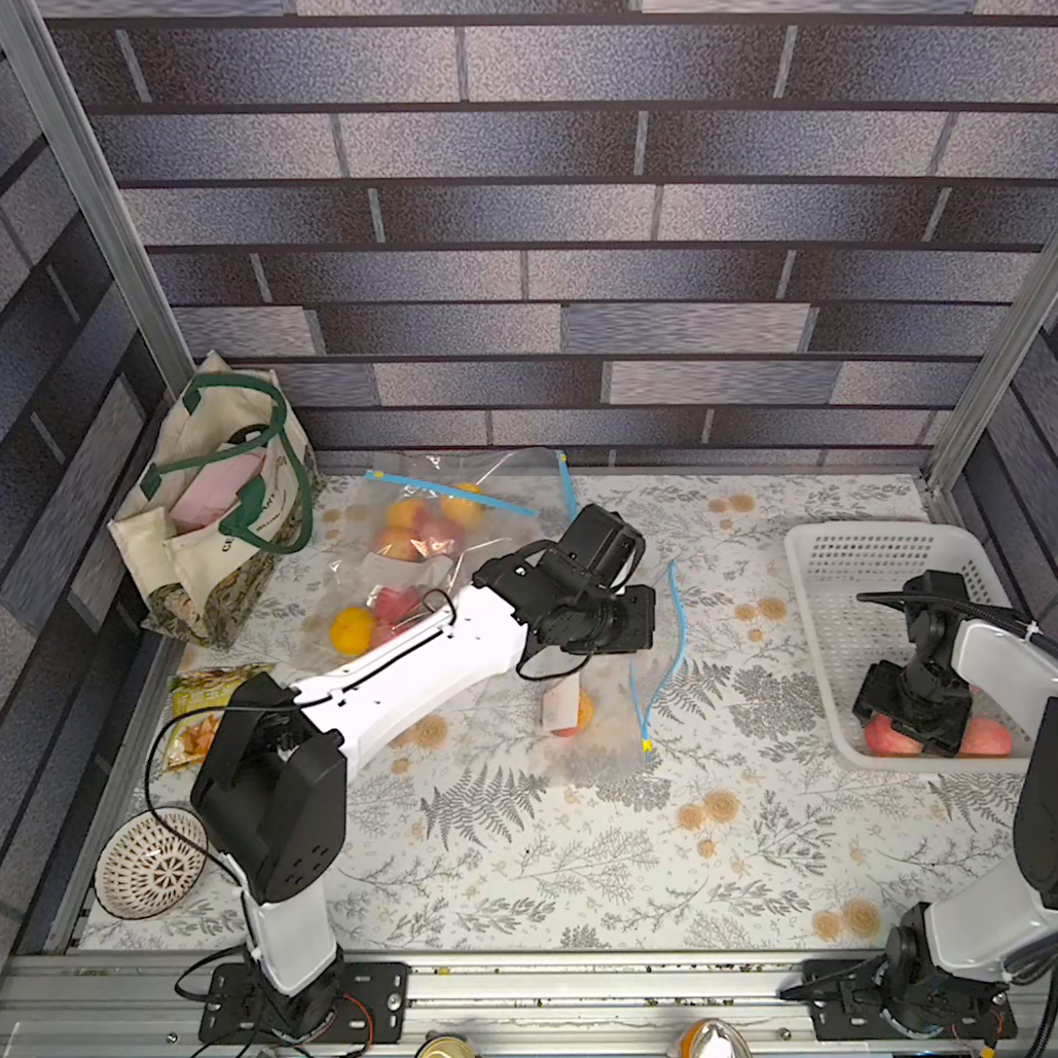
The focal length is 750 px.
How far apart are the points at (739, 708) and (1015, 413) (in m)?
0.60
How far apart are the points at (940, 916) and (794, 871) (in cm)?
20.1
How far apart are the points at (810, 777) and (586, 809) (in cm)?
27.7
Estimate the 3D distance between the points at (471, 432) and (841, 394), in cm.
59.0
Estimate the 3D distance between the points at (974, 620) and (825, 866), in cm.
35.4
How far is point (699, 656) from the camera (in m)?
1.02
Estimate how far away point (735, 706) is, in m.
0.97
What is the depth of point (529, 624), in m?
0.58
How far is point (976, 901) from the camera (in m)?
0.60
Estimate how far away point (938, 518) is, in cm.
122.7
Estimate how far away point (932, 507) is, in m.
1.23
